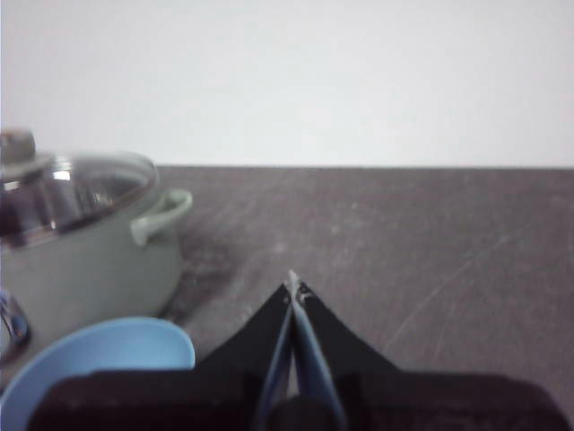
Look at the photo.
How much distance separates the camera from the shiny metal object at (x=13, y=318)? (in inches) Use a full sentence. From the lens, the shiny metal object at (x=13, y=318) is about 11.1 inches away.
